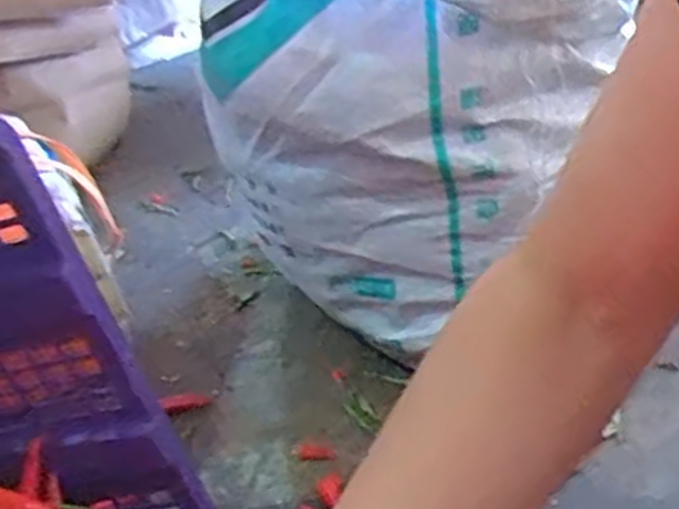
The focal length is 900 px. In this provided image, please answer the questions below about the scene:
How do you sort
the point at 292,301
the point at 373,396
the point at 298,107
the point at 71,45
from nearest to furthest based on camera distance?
the point at 298,107, the point at 373,396, the point at 292,301, the point at 71,45

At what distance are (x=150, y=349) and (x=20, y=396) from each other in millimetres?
289

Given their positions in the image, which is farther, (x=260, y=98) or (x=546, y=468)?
(x=260, y=98)

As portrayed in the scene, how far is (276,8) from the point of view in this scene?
66.2 centimetres

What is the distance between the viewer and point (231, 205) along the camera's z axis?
1183 millimetres

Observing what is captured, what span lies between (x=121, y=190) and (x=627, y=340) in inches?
36.78

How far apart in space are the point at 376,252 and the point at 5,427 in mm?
301

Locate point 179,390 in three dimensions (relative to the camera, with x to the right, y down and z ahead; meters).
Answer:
(-0.141, 0.121, 0.829)

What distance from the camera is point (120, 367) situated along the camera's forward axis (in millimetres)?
573

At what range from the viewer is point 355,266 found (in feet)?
2.50

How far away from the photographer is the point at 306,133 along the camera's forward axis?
0.70 metres

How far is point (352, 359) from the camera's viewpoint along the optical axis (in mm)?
874

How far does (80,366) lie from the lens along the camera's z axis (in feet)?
1.90

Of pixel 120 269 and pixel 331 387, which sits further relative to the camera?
pixel 120 269

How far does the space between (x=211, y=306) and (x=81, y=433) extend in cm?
35.7

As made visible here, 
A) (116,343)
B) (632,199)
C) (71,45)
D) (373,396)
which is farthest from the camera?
(71,45)

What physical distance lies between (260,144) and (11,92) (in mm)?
577

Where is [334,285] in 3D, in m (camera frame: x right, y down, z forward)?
(-0.004, 0.027, 0.792)

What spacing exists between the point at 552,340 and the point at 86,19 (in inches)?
40.74

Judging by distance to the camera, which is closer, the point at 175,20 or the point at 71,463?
the point at 71,463

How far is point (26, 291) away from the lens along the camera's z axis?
1.835 feet

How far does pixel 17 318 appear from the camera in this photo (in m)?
0.57

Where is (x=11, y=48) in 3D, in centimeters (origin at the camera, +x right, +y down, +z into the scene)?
(-39.8, -25.3, 115.2)
